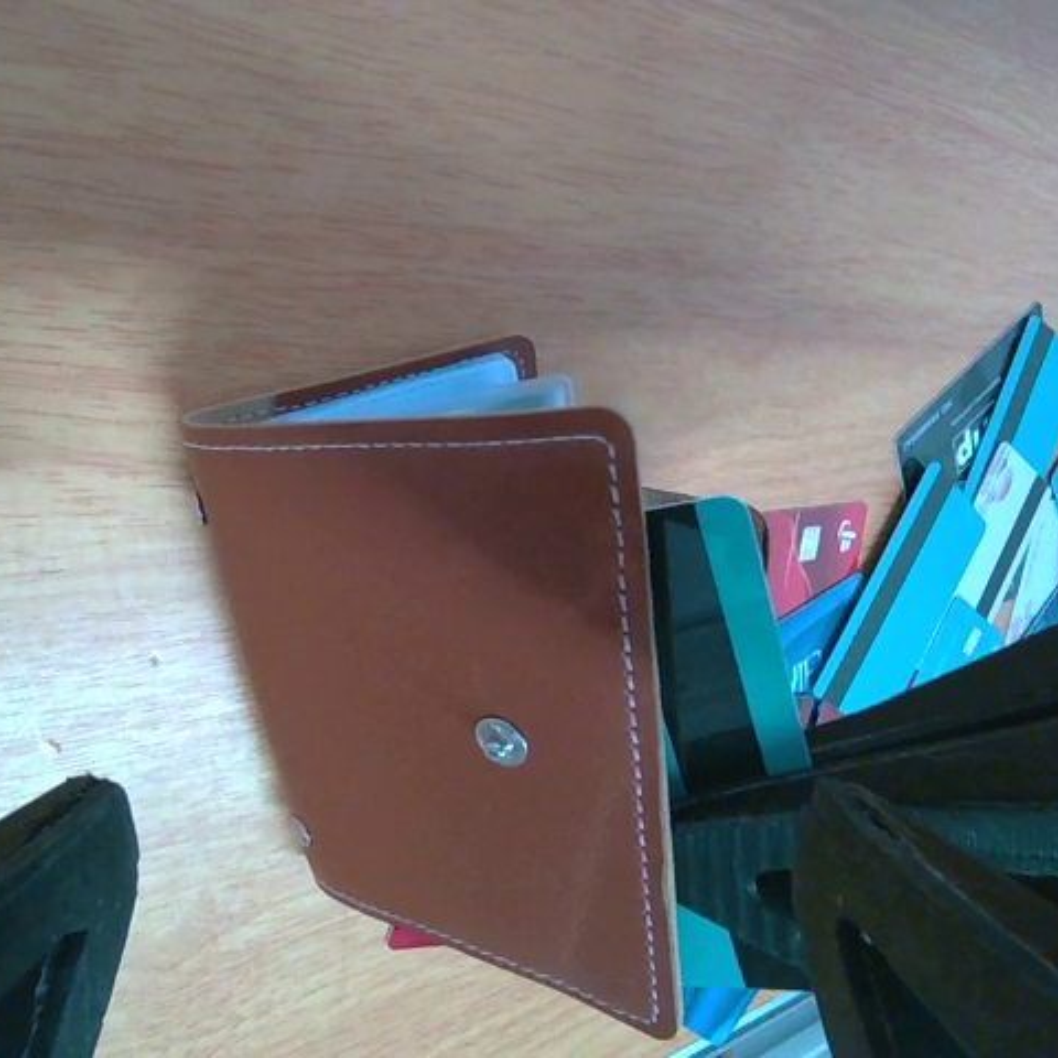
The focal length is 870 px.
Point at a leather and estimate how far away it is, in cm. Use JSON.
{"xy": [433, 574], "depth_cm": 12.1}
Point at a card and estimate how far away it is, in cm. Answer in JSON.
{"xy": [814, 541], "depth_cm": 26.0}
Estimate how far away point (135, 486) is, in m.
0.150
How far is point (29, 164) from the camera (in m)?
0.130
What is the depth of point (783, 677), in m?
0.118
